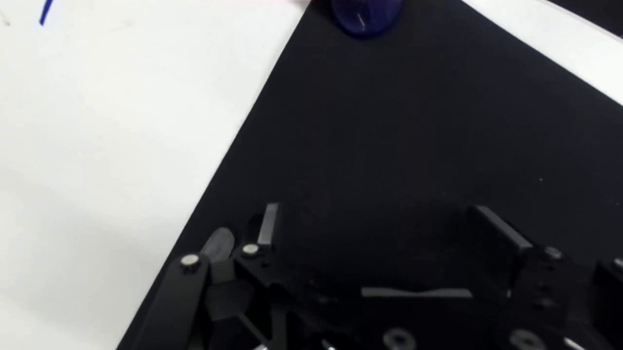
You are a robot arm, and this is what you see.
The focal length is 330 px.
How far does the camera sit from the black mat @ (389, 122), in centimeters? 16 cm.
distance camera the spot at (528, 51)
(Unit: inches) 6 in.
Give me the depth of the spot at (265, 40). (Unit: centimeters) 15 cm.
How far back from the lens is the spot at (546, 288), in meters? 0.09 m.
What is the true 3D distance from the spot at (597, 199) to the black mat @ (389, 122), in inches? 4 in.
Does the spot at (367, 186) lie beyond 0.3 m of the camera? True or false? False.
